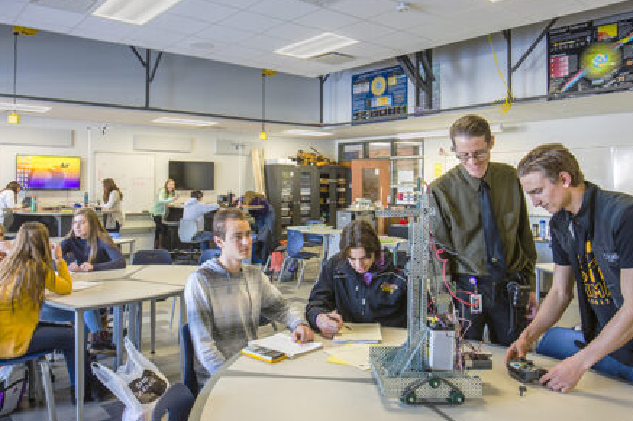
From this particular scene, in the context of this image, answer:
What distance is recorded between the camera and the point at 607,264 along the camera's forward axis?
5.34 ft

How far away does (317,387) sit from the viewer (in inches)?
66.7

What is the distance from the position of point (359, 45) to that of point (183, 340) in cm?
457

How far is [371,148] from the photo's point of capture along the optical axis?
11225 millimetres

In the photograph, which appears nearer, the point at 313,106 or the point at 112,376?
the point at 112,376

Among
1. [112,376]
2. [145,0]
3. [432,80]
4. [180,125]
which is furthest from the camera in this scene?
[180,125]

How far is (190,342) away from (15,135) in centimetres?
766

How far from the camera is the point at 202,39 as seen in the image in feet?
18.4

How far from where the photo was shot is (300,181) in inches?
437

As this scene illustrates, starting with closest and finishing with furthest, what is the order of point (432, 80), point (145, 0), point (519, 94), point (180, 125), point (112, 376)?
1. point (112, 376)
2. point (145, 0)
3. point (519, 94)
4. point (432, 80)
5. point (180, 125)

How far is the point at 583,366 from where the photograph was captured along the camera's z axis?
1.59 m

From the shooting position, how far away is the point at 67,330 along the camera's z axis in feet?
10.3

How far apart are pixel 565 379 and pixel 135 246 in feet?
29.4

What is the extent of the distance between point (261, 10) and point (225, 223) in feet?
9.60

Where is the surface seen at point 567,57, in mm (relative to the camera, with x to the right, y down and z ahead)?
(3105, -1913, 6033)

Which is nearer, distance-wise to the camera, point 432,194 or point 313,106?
point 432,194

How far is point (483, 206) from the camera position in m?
2.33

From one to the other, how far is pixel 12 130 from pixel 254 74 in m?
4.19

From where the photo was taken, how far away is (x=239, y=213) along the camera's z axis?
2526 millimetres

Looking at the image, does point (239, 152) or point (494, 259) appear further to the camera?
point (239, 152)

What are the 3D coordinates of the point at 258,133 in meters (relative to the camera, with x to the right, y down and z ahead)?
(-1.25, -1.68, 10.68)

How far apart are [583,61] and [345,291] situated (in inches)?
195

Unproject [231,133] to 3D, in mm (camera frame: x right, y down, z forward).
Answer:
(-1828, -1669, 10581)
